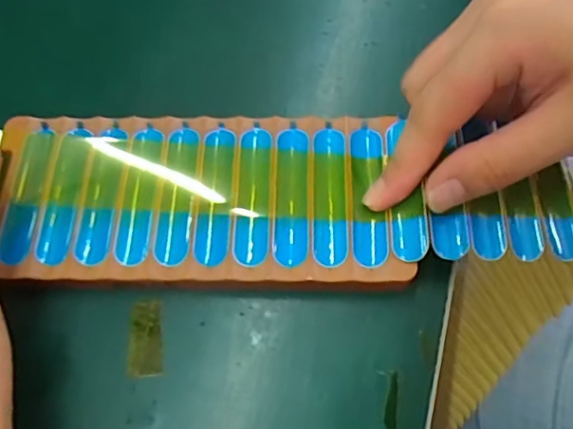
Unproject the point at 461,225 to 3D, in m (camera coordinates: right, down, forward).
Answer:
(0.068, 0.004, 0.214)

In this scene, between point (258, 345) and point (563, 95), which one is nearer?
point (563, 95)

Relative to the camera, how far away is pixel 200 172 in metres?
0.225

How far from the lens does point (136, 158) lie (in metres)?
0.230

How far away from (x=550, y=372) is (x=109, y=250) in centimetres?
32.7

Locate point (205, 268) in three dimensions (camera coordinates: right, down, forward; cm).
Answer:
(-3.1, 2.1, 21.8)

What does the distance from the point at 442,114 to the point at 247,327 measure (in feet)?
0.364

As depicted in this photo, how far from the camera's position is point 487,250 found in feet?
0.701

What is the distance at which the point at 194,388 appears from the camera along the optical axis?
0.213 meters

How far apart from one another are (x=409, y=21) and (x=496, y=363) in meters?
0.213

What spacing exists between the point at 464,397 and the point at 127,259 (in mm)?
277

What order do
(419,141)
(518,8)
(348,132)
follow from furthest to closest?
(348,132)
(419,141)
(518,8)

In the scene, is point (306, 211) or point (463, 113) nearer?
point (463, 113)

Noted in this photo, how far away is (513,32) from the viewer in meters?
0.181

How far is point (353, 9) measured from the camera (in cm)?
28.7

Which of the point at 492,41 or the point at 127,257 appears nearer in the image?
the point at 492,41

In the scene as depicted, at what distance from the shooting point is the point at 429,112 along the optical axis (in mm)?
203

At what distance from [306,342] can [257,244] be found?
0.140 feet

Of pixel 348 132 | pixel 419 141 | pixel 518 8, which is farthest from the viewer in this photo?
pixel 348 132

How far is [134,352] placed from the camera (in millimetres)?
219

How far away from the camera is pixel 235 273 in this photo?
217 millimetres

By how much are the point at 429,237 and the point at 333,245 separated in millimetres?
37

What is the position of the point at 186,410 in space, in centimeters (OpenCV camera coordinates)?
(-3.7, 7.3, 21.1)
